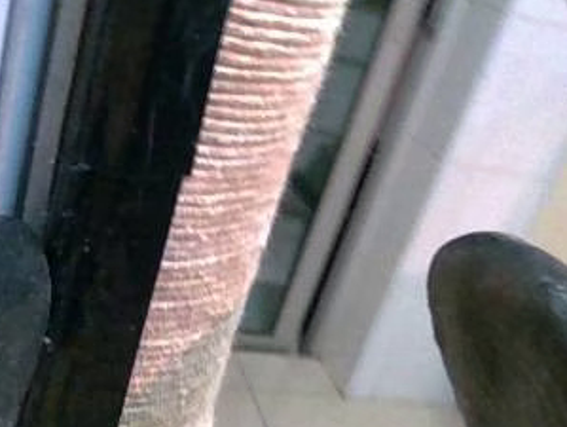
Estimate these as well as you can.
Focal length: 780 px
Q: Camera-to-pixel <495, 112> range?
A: Roughly 1.280 m from the viewpoint.
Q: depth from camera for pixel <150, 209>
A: Pixel <150, 209> sits about 0.083 m away.
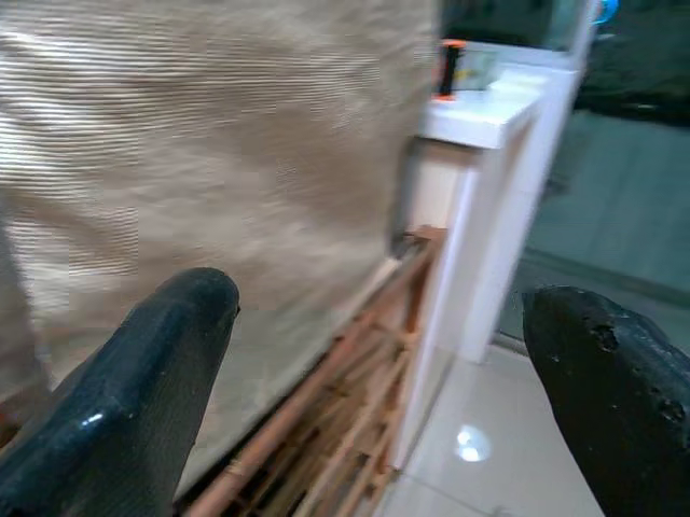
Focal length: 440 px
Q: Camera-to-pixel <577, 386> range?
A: Roughly 0.081 m from the viewpoint.
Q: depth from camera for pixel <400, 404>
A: Pixel <400, 404> sits about 0.783 m away.
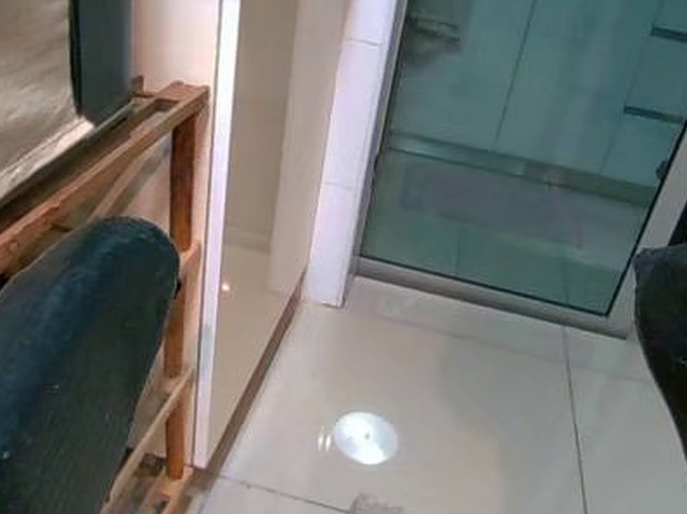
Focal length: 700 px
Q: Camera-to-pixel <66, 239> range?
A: Roughly 0.085 m from the viewpoint.
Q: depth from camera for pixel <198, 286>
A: Pixel <198, 286> sits about 0.771 m away.
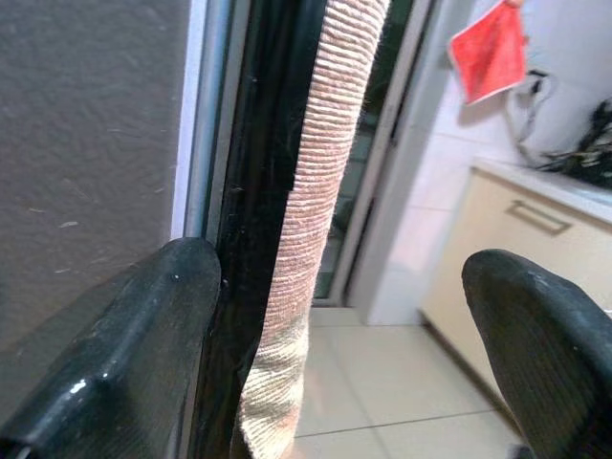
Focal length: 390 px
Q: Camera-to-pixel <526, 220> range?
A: Roughly 1.070 m from the viewpoint.
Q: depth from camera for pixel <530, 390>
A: Pixel <530, 390> sits about 0.071 m away.
